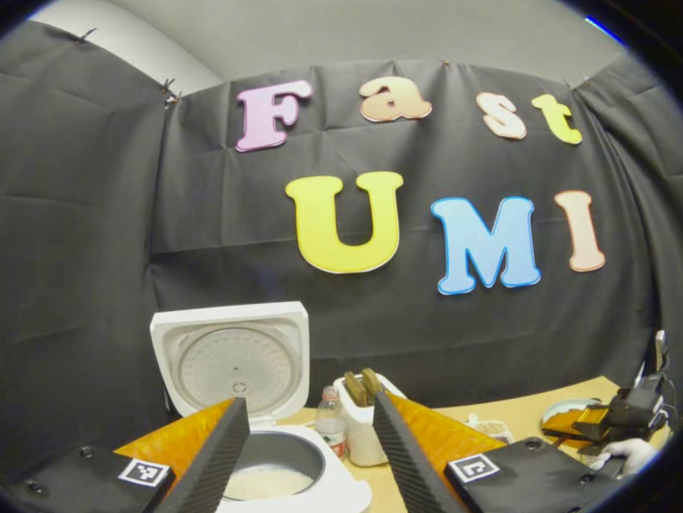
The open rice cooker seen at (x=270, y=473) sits 39.3 cm from the camera.
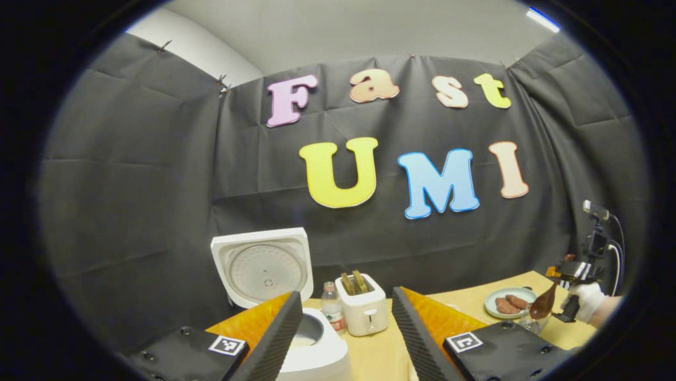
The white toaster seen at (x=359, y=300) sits 52.2 cm from the camera.
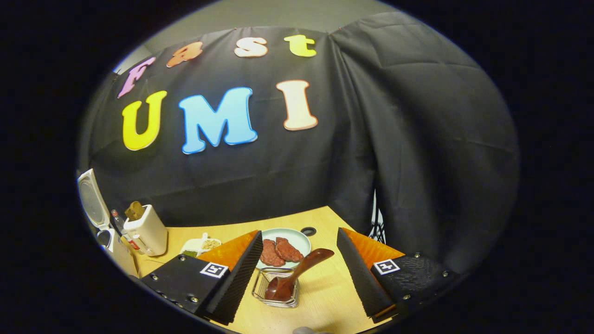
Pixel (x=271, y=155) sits 64.0 cm from the camera.
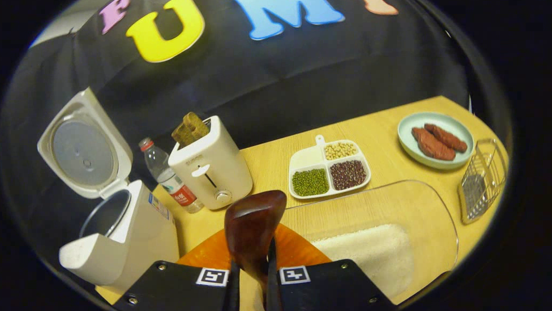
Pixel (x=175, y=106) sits 51.9 cm from the camera.
